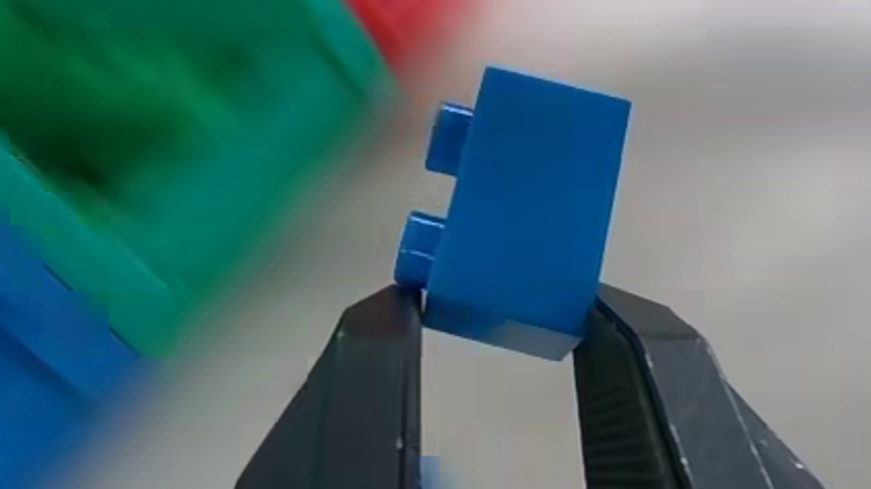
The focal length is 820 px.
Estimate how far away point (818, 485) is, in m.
0.065
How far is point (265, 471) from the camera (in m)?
0.066
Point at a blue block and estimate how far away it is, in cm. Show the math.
Pixel: (525, 205)
Endpoints: (480, 341), (546, 78)
Span in pixels = √((546 − 480)² + (341 − 78)²) = 271 px
Real span ≈ 3.4 cm
Distance = focal length × real span ÷ span in pixels = 820 × 3.4 ÷ 271 = 10.3 cm
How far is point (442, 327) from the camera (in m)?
0.099
